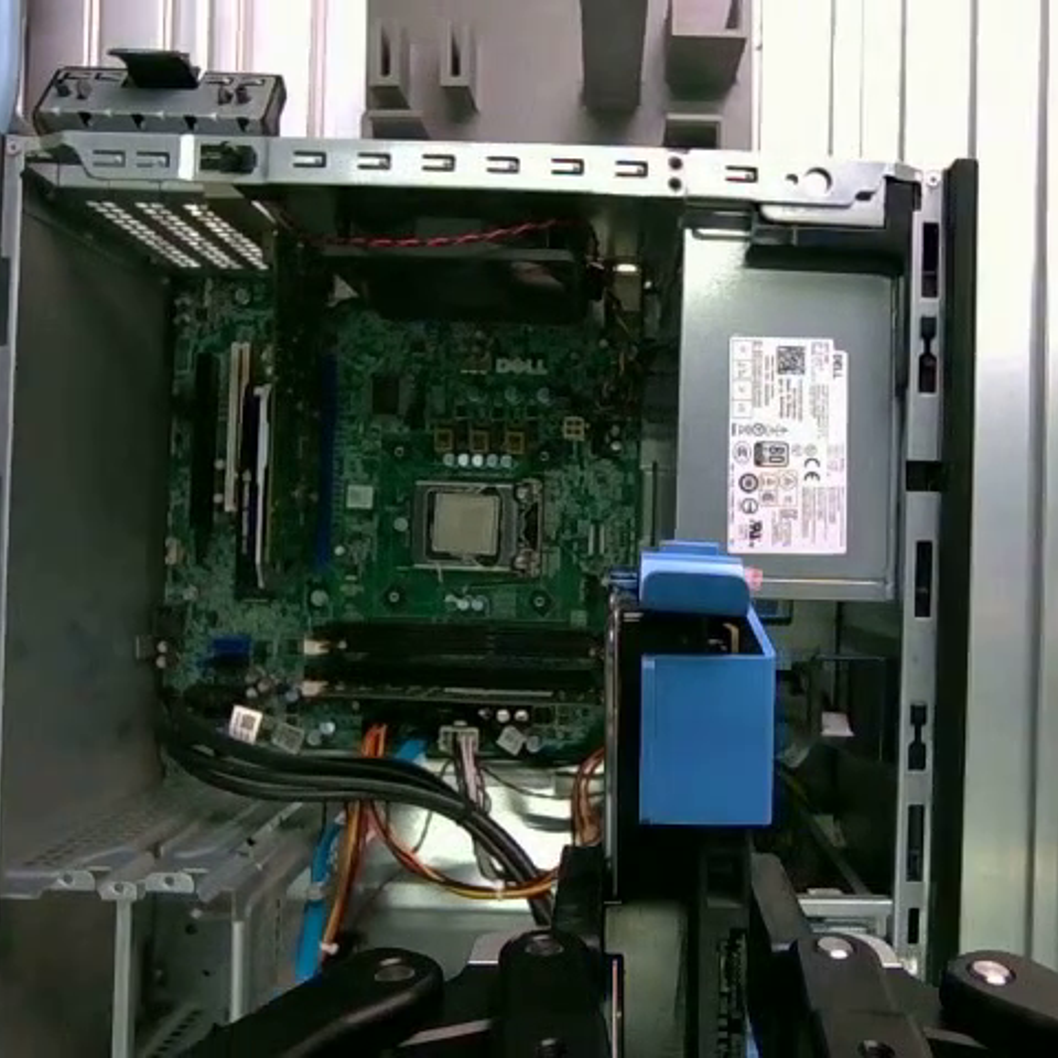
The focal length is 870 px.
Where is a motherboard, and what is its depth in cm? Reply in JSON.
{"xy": [408, 497], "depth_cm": 44.8}
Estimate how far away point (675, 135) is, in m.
0.43
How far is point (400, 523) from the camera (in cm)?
44.5
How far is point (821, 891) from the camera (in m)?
0.32
